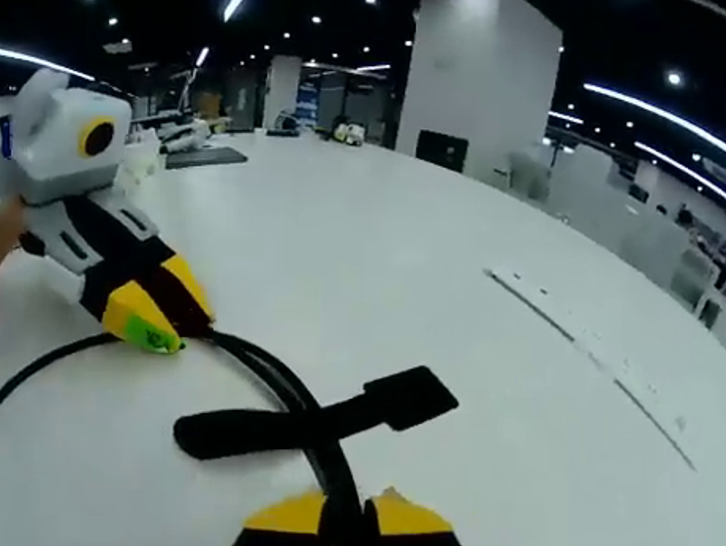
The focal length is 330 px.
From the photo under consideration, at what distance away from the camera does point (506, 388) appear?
188 millimetres

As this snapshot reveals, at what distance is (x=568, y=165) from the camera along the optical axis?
1975 millimetres

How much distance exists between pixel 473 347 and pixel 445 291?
75mm

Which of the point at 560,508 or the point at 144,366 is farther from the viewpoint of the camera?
the point at 144,366

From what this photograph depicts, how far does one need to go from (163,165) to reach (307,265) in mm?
655

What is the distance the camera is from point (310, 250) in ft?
1.03

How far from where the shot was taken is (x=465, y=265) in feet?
1.16

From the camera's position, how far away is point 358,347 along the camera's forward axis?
0.20 meters

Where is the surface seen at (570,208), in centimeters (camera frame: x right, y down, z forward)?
(146.6, -52.8, 202.6)

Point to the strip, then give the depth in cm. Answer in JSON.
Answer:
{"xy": [410, 399], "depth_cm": 16.8}

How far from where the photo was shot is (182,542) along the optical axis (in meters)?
0.08

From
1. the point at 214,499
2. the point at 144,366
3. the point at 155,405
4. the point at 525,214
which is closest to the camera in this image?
the point at 214,499

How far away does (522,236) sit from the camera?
0.54 metres

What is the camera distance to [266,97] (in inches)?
220.82

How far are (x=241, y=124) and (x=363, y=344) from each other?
6.67 m

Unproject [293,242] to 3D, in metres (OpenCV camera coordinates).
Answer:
(-0.069, -0.031, 0.329)

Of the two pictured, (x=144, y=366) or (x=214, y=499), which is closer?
(x=214, y=499)

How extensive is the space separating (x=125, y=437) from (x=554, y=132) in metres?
6.49

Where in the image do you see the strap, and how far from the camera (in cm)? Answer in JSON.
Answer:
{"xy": [307, 415], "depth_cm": 14.4}
